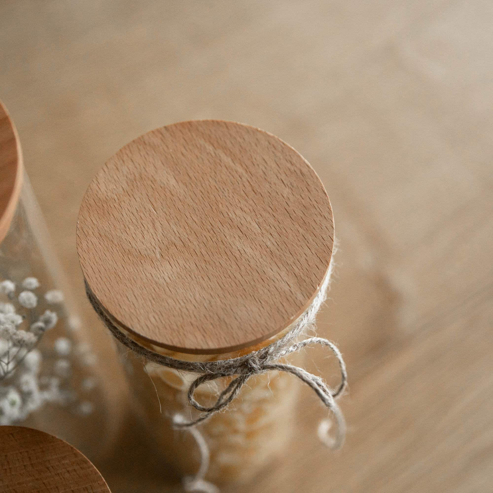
Seen from the camera, the yellow content inside jar at (x=225, y=428) lies further off than the twine bow at (x=251, y=367) by about 53 millimeters.
From where the picture was taken, the jar with wooden lid at (x=207, y=278) is about 281 millimeters away.
The spot at pixel (x=414, y=423) sits 406 millimeters from the camera.
